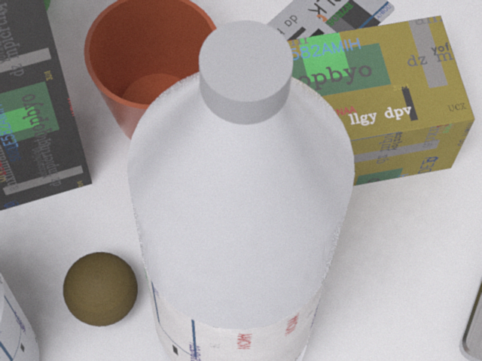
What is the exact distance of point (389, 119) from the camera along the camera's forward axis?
601mm

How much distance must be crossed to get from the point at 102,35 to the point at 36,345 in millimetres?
185

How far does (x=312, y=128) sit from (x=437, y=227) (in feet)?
0.969

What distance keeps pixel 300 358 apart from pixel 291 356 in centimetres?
3.9

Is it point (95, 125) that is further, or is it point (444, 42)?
point (95, 125)

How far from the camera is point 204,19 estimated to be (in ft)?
2.034

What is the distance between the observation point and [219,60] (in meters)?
0.336

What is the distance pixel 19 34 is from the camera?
488mm

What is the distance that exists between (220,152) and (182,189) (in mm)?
26

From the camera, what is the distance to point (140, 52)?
0.664 metres

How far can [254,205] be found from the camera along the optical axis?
0.371m

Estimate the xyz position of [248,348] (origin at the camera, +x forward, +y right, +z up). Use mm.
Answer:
(491, 4, -78)

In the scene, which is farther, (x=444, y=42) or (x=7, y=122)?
(x=444, y=42)

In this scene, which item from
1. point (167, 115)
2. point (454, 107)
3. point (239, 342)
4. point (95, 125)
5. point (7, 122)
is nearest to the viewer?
point (167, 115)

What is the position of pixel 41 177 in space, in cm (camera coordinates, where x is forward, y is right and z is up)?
(62.4, -11.8, 0.2)

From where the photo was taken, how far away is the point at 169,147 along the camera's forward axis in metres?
0.376

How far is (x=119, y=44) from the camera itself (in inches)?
25.44
